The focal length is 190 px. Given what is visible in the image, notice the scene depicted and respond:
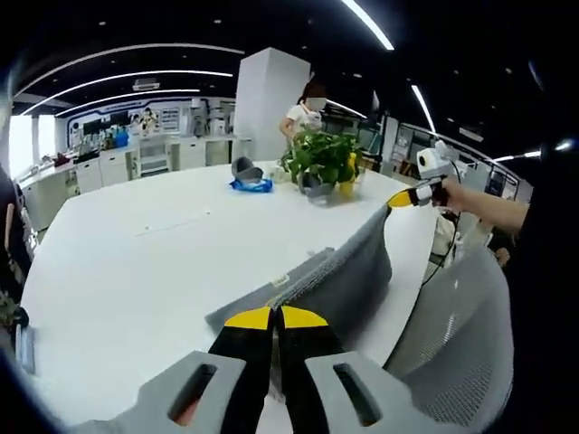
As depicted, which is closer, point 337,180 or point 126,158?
point 337,180

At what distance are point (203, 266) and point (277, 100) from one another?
3512 millimetres

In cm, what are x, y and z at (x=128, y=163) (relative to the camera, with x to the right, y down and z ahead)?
(-205.6, -75.9, 185.7)

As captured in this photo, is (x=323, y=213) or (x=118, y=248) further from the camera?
(x=323, y=213)

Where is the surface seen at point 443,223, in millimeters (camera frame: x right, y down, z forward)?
(945, 21, 823)

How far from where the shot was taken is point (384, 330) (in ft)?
0.876

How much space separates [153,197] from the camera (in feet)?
2.067

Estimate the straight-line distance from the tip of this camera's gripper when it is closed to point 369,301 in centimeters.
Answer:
27.7

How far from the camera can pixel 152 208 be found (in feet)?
1.820

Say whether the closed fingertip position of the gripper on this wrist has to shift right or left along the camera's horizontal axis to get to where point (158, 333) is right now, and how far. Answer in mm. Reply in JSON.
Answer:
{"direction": "left", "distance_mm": 190}

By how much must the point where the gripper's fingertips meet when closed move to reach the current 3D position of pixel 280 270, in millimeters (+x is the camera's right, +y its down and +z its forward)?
(-2, 55, 267)

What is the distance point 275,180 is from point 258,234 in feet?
1.509

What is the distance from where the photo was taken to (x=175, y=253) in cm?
38.7

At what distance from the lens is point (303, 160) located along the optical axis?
0.783 meters

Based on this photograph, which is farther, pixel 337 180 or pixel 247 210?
pixel 337 180

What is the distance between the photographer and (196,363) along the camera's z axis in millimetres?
48

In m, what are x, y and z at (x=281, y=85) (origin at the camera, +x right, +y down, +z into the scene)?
(-0.007, -2.506, 2.931)

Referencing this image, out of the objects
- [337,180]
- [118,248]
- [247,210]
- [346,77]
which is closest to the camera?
[118,248]

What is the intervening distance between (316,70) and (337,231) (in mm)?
4502

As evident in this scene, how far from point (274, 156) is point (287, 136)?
1.845m

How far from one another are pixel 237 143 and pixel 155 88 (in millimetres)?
4419

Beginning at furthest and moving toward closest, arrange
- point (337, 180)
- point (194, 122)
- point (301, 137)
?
point (194, 122) > point (301, 137) > point (337, 180)

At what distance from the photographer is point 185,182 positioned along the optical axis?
80.5cm

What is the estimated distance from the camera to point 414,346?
0.213 metres

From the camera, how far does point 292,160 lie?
2.731ft

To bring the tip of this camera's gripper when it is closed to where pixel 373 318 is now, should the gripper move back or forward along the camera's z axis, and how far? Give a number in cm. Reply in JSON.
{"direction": "forward", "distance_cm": 16.8}

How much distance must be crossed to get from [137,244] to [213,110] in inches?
246.36
